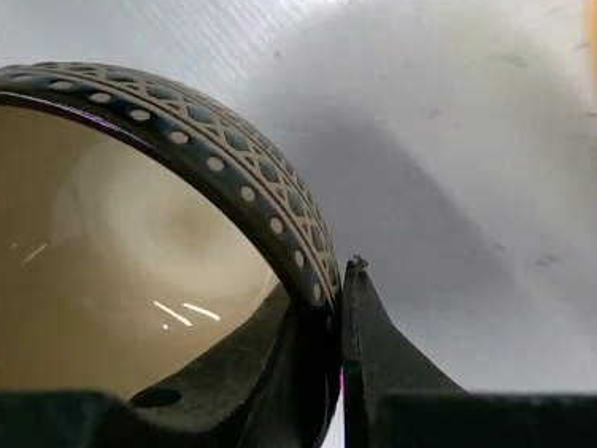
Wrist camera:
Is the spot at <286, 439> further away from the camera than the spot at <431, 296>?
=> No
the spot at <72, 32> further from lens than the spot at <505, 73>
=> Yes
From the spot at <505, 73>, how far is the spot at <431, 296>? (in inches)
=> 3.5 inches
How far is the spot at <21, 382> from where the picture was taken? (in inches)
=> 6.6 inches
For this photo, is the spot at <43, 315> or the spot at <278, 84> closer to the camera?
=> The spot at <43, 315>
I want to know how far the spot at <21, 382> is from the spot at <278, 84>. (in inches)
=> 5.0 inches
